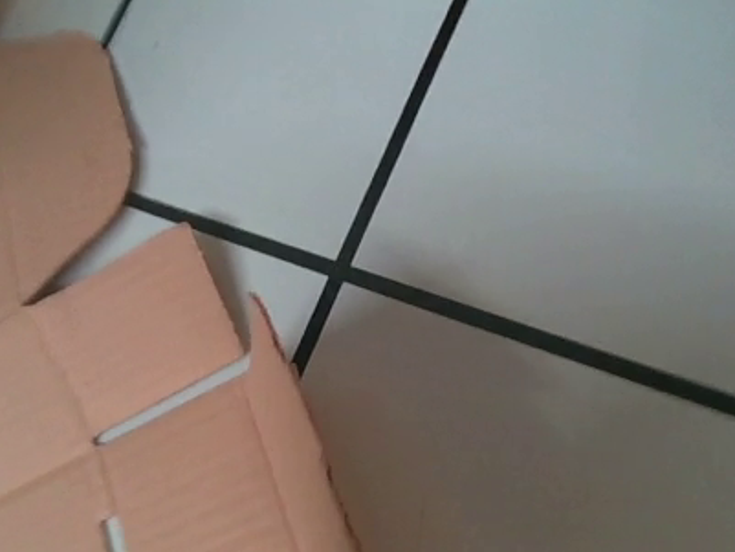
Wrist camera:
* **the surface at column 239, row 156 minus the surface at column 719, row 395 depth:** 5 cm.
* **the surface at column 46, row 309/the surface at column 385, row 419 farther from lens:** The surface at column 46, row 309.
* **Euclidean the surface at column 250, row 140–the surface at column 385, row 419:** 8 cm.
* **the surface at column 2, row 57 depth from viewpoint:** 23 cm.
